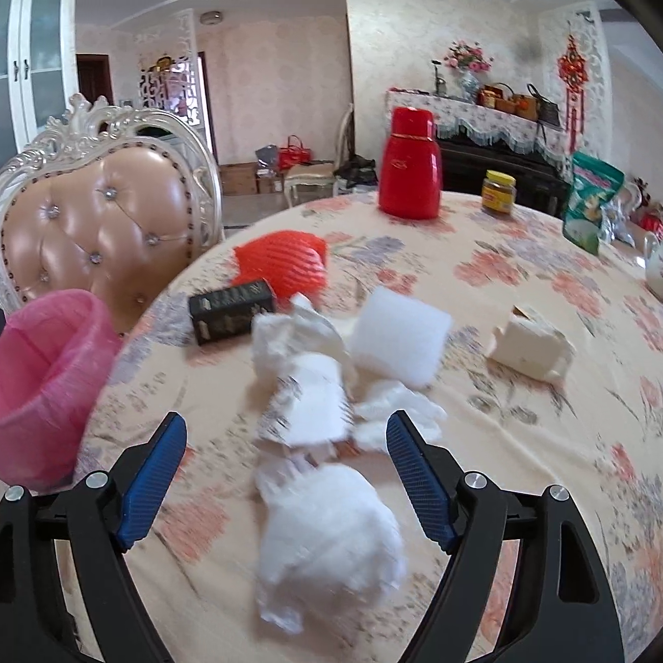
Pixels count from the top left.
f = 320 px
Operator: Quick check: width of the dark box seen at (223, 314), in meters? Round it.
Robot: 0.05m wide.
